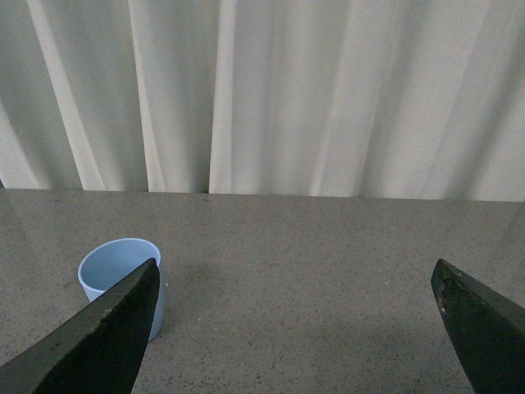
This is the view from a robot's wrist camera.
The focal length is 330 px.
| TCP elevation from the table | 26 cm |
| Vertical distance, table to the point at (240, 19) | 32 cm |
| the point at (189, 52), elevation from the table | 26 cm |
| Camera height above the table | 33 cm |
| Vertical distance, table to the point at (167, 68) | 24 cm |
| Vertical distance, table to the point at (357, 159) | 9 cm |
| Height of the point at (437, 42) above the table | 29 cm |
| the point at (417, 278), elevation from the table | 0 cm |
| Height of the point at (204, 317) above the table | 0 cm |
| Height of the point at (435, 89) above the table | 22 cm |
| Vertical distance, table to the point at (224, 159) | 9 cm |
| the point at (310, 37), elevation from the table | 29 cm |
